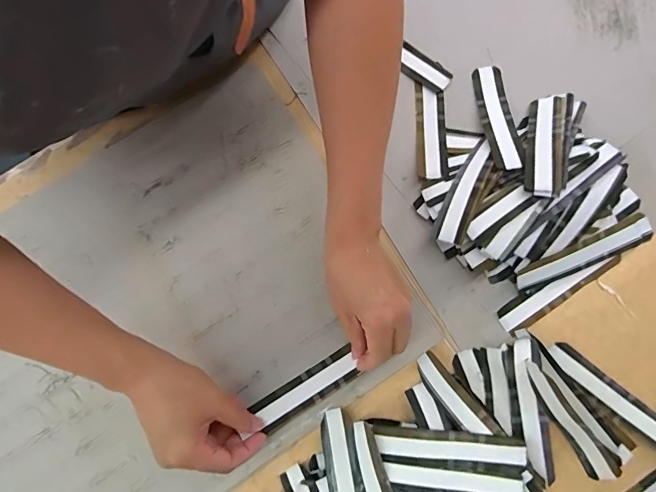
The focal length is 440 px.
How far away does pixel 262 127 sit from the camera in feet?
1.592

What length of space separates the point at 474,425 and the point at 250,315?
0.783 ft

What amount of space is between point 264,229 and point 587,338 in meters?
0.341

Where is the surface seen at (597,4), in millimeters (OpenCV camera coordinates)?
(306, -276, 471)

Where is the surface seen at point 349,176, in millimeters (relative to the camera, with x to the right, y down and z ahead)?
(18, -55, 348)

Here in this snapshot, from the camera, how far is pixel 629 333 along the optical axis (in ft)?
1.304

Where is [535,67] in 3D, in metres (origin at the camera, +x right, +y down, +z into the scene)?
(0.232, -0.199, 0.469)

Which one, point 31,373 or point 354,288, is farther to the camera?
point 31,373

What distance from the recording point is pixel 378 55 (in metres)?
0.304

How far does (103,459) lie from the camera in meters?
0.440

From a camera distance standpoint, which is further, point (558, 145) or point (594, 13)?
point (594, 13)

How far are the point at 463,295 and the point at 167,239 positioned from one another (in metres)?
0.311

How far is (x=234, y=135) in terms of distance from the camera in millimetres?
487

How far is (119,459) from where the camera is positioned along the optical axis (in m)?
0.439

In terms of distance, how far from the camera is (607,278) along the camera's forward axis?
0.412 meters

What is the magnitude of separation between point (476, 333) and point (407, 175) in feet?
0.583

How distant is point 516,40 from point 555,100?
0.092 metres

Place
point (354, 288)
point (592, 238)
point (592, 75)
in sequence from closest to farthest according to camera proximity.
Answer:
point (354, 288) → point (592, 238) → point (592, 75)

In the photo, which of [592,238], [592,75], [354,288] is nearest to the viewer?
[354,288]

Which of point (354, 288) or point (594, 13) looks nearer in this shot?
point (354, 288)

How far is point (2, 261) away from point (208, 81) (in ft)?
0.873

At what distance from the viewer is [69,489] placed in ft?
1.436

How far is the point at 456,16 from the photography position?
1.643 feet
